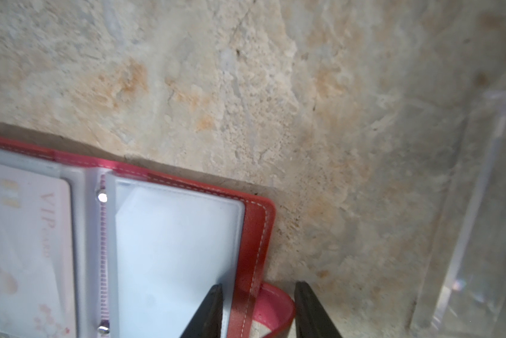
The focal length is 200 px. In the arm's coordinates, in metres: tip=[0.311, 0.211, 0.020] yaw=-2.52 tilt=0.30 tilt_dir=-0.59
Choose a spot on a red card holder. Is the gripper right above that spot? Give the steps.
Red card holder: pixel (261, 303)
Where the gripper would land: (257, 286)
Gap right in the image ~ 0.001 m
Gap up in the image ~ -0.008 m
Image right, in the arm's axes = (cos(yaw), sin(yaw)) = (cos(-2.52), sin(-2.52)) = (-0.813, -0.582)
Image up, in the arm's axes = (-sin(yaw), cos(yaw)) = (0.582, -0.813)
Move = gap right * image right + gap up * image up = 0.001 * (-0.813, -0.582) + (-0.008) * (0.582, -0.813) = (-0.005, 0.006) m
Goal = tip + move = (0.311, 0.211) + (-0.005, 0.006) = (0.306, 0.217) m
Length of the move = sqrt((-0.005)**2 + 0.006**2) = 0.008 m
Lined up (within 0.02 m)? 0.008 < 0.02, so yes
